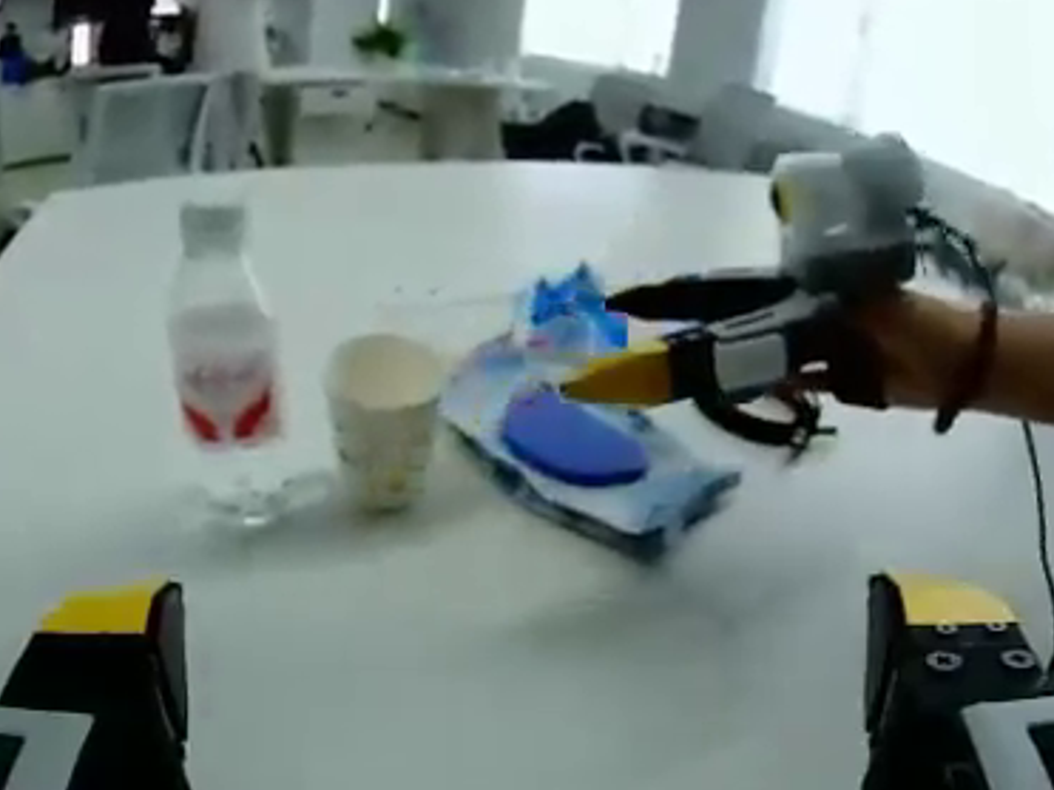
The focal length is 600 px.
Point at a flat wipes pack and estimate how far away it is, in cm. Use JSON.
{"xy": [583, 450], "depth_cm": 38.2}
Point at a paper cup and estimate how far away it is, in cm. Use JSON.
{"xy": [387, 421], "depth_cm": 29.1}
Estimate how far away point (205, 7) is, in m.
2.04
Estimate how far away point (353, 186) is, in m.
0.93
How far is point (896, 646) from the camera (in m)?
0.07
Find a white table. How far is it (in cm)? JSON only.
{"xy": [475, 768], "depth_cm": 20.0}
